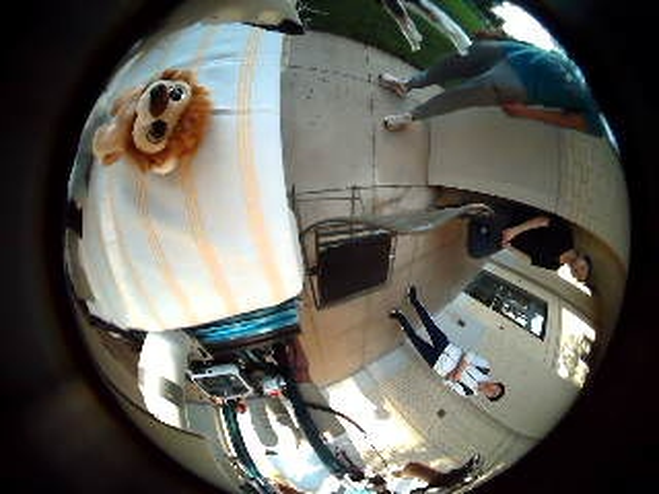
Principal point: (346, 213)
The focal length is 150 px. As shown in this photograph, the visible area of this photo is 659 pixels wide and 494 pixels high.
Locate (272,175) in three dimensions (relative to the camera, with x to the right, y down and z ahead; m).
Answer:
(-0.070, -0.050, 0.140)

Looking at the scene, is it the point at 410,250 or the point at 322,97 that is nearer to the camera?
the point at 322,97

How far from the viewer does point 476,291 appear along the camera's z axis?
3.098m

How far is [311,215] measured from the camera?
3.086 ft

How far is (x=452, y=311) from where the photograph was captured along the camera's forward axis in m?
2.551

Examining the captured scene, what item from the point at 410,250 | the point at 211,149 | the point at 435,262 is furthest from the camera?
the point at 435,262

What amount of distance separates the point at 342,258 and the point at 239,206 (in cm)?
47.5

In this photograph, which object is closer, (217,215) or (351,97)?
(217,215)

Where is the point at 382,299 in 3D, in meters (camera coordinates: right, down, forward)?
(0.421, 0.786, 1.551)

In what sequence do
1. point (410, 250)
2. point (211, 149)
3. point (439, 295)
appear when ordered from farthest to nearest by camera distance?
point (439, 295) > point (410, 250) > point (211, 149)

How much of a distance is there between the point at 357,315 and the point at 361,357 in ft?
3.568

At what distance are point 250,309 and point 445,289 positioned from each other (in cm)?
329.6

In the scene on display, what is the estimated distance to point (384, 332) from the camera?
184.0 centimetres

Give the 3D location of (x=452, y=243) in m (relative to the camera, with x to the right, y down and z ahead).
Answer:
(1.648, 0.257, 2.021)

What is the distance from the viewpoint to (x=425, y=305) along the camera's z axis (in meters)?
2.202

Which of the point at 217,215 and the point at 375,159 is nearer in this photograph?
the point at 217,215

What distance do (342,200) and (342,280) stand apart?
563mm

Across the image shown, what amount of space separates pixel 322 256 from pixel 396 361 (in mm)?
2933

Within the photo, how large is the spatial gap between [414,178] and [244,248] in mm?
1427

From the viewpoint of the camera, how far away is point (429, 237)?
65.00 inches

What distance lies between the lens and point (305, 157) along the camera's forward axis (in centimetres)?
82.6

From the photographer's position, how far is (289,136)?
751 millimetres

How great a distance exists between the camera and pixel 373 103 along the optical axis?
35.61 inches
